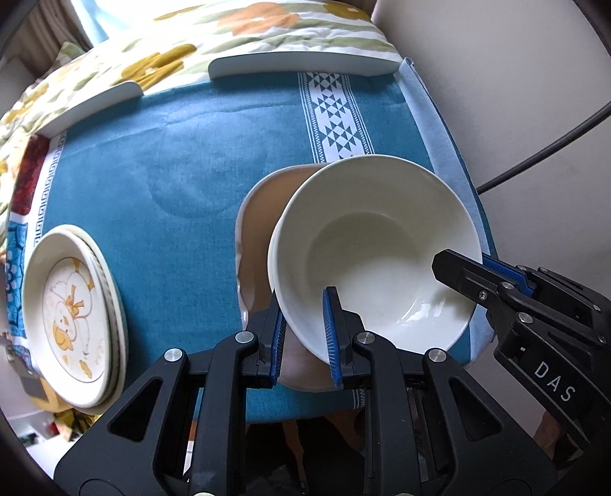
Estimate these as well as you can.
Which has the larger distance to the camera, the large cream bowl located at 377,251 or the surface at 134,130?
surface at 134,130
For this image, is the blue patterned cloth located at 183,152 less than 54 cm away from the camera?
Yes
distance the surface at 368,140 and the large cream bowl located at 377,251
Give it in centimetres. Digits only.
18.1
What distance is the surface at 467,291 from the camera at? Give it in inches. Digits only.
4.7
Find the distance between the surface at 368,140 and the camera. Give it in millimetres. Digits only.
283
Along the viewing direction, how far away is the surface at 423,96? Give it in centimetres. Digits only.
25.8
